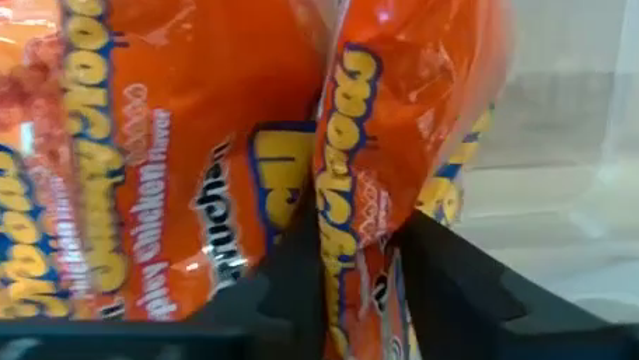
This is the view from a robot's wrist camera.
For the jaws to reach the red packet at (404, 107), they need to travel 2 millimeters to the right, 37 millimeters up and 26 millimeters back.
